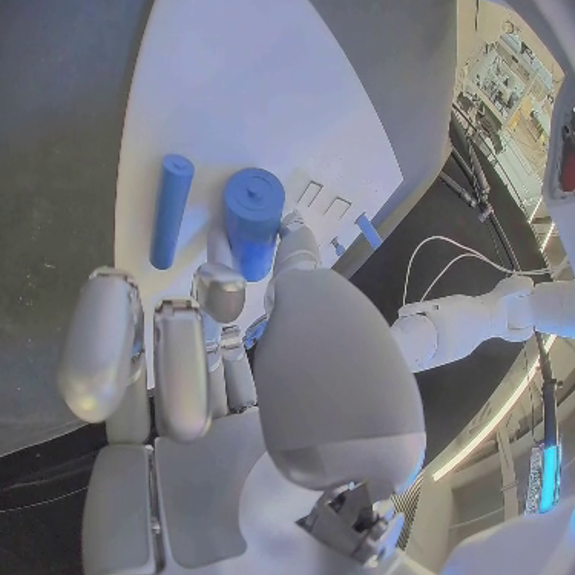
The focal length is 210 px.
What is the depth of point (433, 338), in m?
0.31
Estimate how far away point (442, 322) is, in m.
0.31
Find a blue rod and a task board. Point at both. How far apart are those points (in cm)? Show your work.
Blue rod: at (170, 207), depth ≈ 8.1 cm
Task board: at (285, 60), depth ≈ 7.4 cm
Offset in the image plane ≈ 7.7 cm
Depth offset = 8.1 - 7.4 = 0.7 cm
Distance = √(offset in the image plane² + depth offset²) = √(7.7² + 0.7²) = 7.7 cm
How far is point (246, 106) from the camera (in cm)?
8.2
